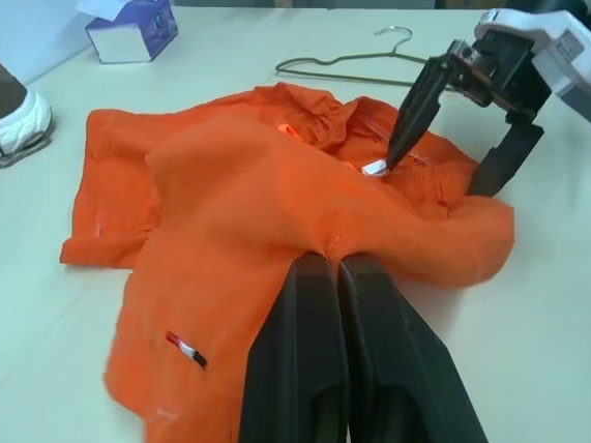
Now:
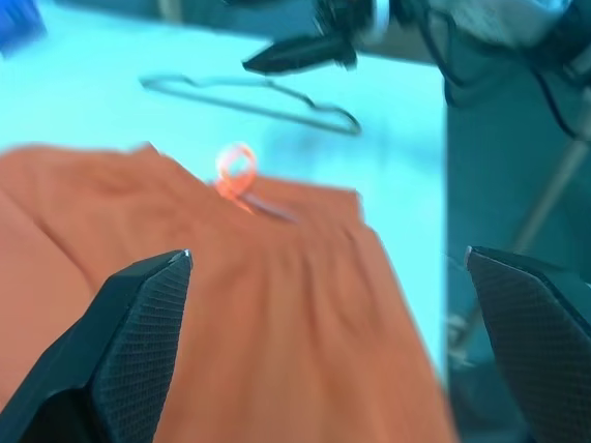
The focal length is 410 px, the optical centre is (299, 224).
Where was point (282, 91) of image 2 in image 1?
[406, 59]
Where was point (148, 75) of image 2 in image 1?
[277, 59]
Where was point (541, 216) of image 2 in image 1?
out of view
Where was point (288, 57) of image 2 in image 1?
moved
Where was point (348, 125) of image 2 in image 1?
hidden
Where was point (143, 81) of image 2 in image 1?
[274, 65]
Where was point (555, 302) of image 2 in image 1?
on the gripper
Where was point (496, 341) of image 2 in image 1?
on the gripper
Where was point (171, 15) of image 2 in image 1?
out of view
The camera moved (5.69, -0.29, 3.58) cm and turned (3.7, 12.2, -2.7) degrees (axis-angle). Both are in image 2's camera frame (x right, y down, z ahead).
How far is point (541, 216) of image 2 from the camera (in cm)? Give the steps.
Match in image 1: out of view, so can't triangulate
Depth by eye ≈ 81.7 cm
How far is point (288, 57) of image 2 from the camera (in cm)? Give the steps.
Match in image 1: it moved, so can't triangulate
Depth by eye ≈ 33.6 cm
